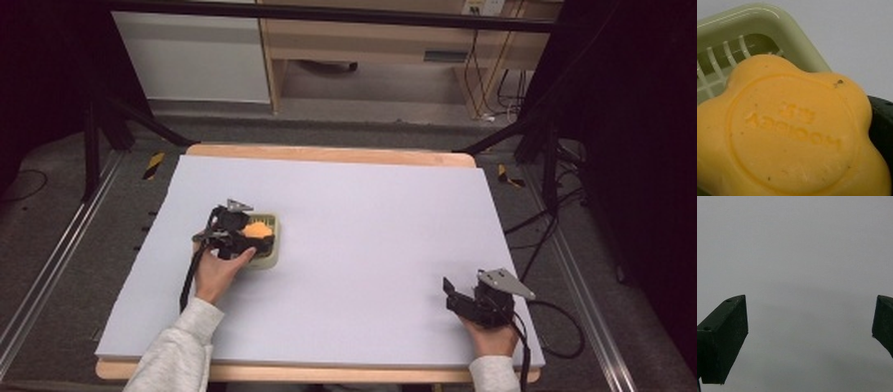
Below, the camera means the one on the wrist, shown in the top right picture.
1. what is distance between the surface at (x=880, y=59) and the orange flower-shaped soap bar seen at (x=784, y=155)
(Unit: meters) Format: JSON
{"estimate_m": 0.122}
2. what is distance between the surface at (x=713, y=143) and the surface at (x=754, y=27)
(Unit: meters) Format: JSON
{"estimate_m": 0.079}
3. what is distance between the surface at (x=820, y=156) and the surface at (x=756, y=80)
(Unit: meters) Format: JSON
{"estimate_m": 0.028}
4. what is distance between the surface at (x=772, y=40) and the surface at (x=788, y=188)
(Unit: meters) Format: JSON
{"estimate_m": 0.087}
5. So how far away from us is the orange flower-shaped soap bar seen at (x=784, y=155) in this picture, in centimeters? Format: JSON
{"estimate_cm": 6.7}
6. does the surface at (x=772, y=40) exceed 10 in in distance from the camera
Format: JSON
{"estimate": false}
